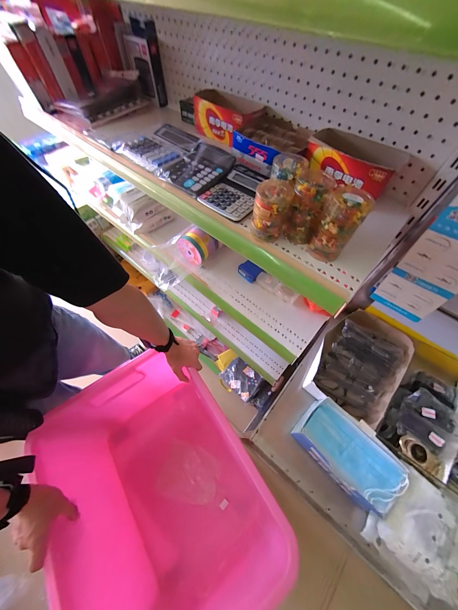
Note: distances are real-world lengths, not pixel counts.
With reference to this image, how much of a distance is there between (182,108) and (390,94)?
0.67 metres

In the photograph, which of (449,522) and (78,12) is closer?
(449,522)

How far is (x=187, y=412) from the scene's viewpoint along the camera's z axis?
79.1 centimetres

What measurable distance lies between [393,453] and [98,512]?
0.75 m

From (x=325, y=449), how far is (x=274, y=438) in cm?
10.5

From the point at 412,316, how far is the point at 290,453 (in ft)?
1.30

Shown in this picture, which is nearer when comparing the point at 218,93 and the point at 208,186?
the point at 208,186

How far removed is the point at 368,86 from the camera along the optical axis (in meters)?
0.43

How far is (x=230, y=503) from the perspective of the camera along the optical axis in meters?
0.63

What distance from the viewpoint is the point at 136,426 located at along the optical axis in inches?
30.38

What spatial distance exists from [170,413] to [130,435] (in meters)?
0.14

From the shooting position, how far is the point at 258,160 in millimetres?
548

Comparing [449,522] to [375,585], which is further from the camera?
[375,585]

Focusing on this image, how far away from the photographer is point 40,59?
2.194 ft

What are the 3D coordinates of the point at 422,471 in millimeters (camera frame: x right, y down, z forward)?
(372, 320, 418)

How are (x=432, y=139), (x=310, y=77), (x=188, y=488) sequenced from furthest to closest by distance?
(x=188, y=488) → (x=310, y=77) → (x=432, y=139)

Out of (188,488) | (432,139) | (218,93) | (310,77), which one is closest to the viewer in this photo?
(432,139)

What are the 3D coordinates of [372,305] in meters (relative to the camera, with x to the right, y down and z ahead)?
(0.398, 0.002, 0.604)

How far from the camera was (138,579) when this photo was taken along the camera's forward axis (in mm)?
530

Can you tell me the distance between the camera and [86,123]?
70.3 centimetres

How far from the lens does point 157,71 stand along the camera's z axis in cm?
82.5

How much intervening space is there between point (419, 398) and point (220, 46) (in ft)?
3.54

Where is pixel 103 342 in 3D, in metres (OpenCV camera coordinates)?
(-0.432, 0.128, 0.749)
